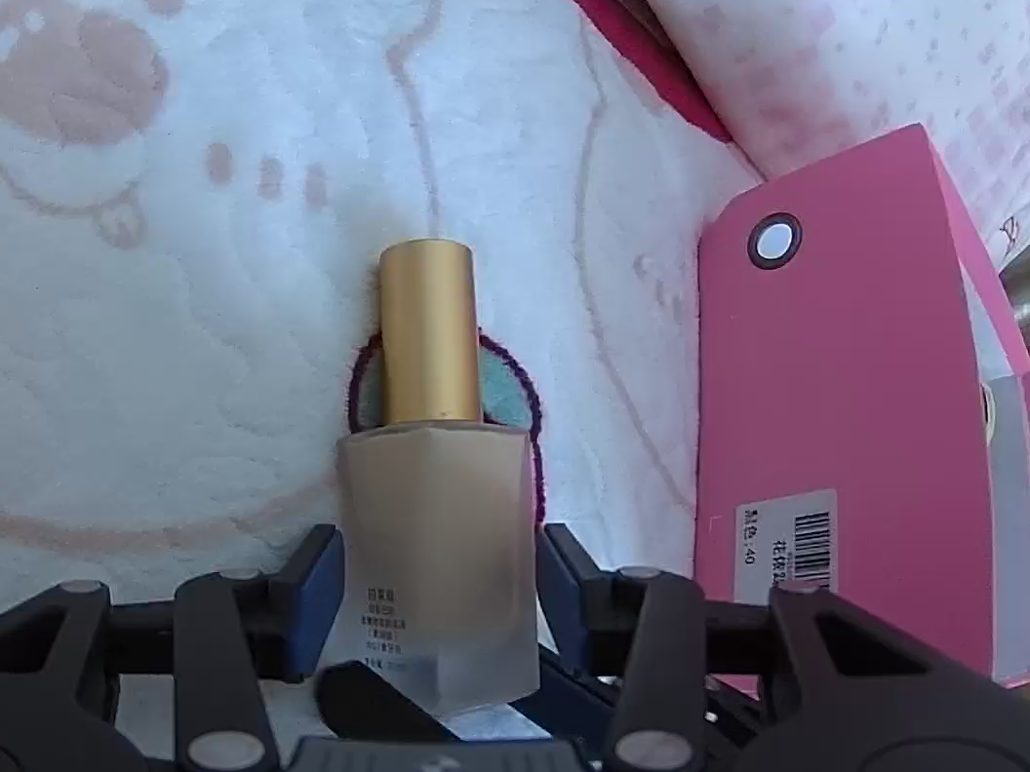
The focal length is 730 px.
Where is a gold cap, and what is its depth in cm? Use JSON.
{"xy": [426, 277], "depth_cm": 16.6}
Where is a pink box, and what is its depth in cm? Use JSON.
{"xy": [870, 413], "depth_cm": 20.6}
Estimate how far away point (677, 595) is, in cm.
9.2
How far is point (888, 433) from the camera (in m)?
0.198
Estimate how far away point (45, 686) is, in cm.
6.6
